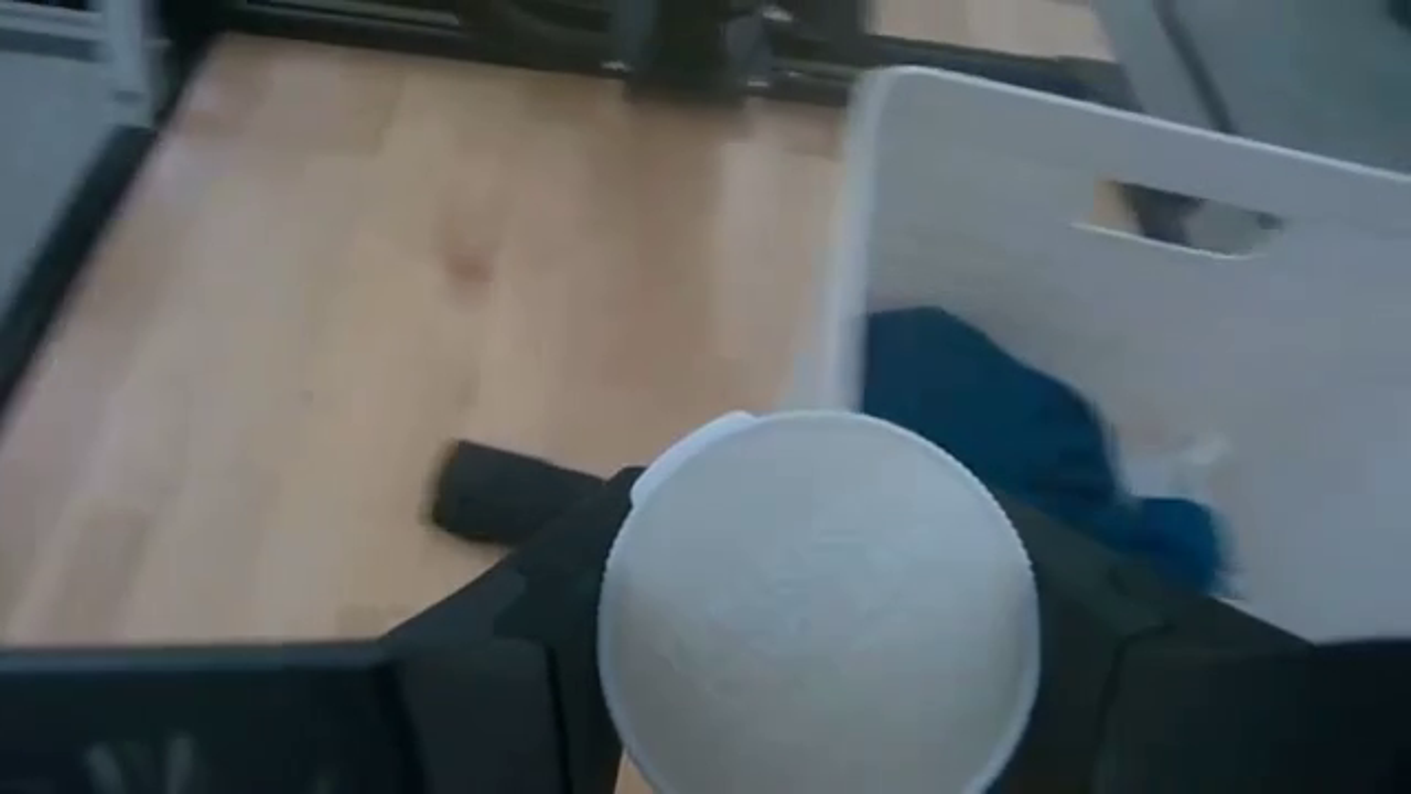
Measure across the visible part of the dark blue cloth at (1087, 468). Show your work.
Physical size ≈ 17.6 cm
Opposite edges: (867, 339), (1220, 547)
Apparent size = √((1220 − 867)² + (547 − 339)²) = 410 px
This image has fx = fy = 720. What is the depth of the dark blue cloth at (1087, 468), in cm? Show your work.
Distance from the camera = focal length × physical size / apparent size = 720 × 17.6 / 410 = 30.9 cm
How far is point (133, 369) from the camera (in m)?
0.391
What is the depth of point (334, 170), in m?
0.478
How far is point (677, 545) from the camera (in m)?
0.076
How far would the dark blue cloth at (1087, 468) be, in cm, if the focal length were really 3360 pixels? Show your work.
Distance from the camera = focal length × physical size / apparent size = 3360 × 17.6 / 410 = 144.2 cm
